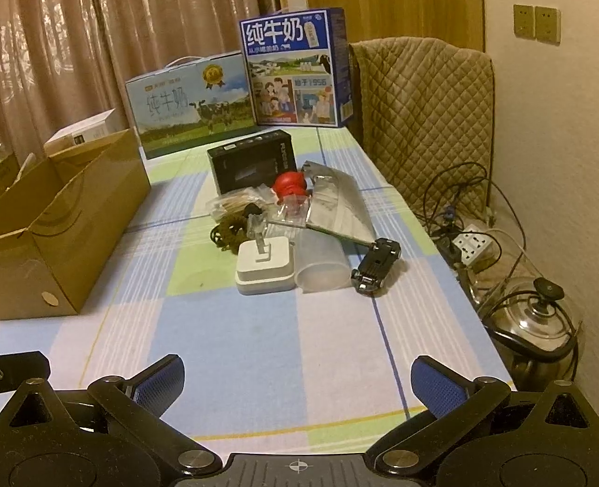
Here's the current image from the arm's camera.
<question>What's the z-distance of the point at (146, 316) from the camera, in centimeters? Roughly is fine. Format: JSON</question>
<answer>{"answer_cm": 34}</answer>
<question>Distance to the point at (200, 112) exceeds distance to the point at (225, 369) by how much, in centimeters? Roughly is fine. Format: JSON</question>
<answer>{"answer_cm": 46}</answer>
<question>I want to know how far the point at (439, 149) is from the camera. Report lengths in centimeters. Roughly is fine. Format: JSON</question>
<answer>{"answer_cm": 89}</answer>
